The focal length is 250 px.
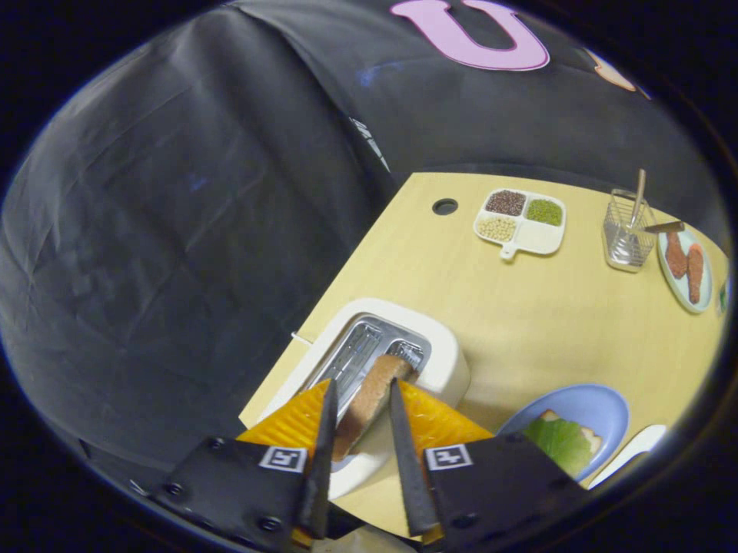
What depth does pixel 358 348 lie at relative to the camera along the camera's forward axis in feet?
0.63

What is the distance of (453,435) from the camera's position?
7.7 centimetres

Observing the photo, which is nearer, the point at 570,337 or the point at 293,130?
the point at 570,337

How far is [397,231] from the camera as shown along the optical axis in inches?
20.52

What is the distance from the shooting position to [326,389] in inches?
5.08

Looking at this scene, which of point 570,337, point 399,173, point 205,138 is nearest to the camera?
point 570,337

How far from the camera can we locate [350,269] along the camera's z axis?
1.670 feet

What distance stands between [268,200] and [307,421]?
1.940 ft

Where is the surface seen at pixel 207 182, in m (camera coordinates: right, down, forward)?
(-0.359, -0.246, 0.441)

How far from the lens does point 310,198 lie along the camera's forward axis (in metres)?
0.64

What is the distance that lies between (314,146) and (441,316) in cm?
57.3

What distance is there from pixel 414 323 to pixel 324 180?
592 mm

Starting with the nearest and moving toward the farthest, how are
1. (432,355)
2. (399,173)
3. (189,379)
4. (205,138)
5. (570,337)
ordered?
(432,355)
(570,337)
(205,138)
(189,379)
(399,173)

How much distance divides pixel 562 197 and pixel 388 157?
0.49 m

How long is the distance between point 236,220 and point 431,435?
59.7 cm

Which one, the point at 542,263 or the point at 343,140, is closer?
the point at 542,263

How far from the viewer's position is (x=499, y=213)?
1.340 ft

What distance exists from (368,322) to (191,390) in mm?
664

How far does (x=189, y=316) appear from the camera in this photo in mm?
486

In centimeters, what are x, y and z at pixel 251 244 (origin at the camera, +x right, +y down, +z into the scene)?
(-28.4, -9.1, 56.2)

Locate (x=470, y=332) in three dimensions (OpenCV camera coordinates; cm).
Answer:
(14.2, 8.9, 32.2)

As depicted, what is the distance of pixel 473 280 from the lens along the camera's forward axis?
14.58 inches

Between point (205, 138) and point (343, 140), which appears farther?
point (343, 140)
